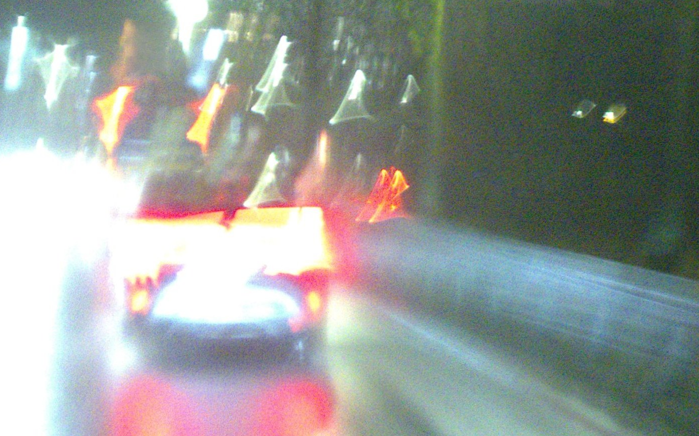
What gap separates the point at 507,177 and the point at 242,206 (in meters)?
32.4

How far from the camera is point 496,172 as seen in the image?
45.6 meters

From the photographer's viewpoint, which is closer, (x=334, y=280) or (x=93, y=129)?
(x=334, y=280)

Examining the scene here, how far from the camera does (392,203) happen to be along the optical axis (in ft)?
43.3

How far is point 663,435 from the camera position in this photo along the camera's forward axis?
9.67m

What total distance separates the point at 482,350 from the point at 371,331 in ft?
5.86

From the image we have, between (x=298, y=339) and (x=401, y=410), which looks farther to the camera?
(x=298, y=339)

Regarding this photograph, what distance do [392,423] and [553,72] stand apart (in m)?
33.8

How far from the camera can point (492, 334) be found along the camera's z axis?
1569cm

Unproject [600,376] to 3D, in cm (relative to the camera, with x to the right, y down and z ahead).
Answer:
(178, 112, 1223)

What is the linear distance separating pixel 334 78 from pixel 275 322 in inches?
993

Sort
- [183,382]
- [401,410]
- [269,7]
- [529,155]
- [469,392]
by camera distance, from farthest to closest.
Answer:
[529,155], [269,7], [183,382], [469,392], [401,410]

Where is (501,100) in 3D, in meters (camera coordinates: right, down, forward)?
(4.08, -3.14, 46.05)

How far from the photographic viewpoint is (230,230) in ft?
43.3

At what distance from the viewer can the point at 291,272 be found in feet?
43.4

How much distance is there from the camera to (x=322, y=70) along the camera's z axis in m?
38.2

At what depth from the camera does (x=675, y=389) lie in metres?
11.6

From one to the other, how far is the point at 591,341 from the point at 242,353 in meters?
3.25

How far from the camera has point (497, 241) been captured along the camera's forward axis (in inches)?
1597

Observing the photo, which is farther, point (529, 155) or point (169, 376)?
point (529, 155)

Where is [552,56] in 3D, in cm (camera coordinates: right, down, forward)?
(505, -401, 4272)

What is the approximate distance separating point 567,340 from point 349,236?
8.31 ft

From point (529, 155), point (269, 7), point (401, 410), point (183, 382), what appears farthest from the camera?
point (529, 155)
